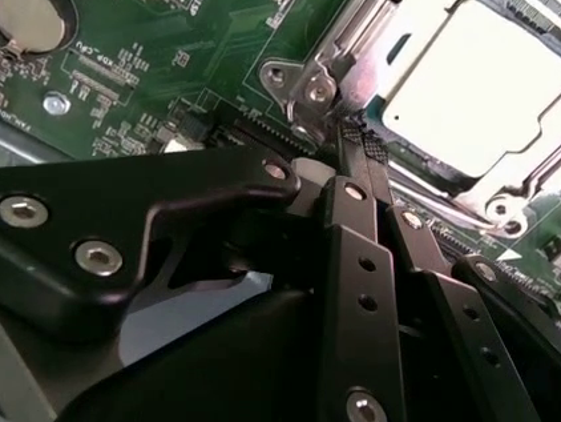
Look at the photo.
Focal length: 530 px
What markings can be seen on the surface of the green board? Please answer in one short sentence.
The green board bears small white printed lines and lettering.

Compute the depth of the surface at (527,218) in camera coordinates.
17.2 centimetres

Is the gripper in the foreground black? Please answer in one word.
Yes

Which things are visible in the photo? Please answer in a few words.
Circuit board, processor socket, black gripper, screws

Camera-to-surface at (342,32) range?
13.9 centimetres

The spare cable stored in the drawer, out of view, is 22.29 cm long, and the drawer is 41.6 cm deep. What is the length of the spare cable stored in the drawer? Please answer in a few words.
22.29 cm

